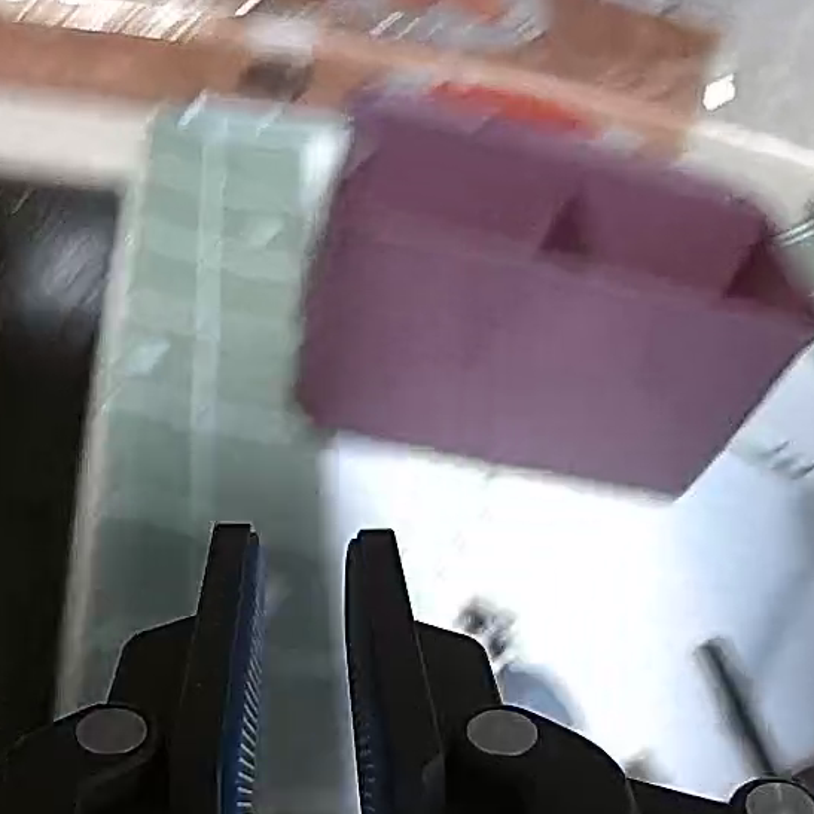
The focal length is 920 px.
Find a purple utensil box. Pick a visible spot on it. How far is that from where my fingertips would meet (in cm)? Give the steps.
Where the fingertips would meet: at (292, 550), depth ≈ 13.1 cm
Purple utensil box: at (518, 296), depth ≈ 29.3 cm
Ahead = object depth - fingertip depth = 29.3 - 13.1 = 16.2 cm
Right of the fingertips ≈ 7.3 cm
Down from the fingertips ≈ -4.0 cm
Total distance = sqrt(ahead^2 + right^2 + down^2) = sqrt(16.2^2 + 7.3^2 + (-4.0)^2) = 18.2 cm
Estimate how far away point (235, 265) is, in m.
0.409
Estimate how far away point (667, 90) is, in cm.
49.7
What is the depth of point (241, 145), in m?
0.480
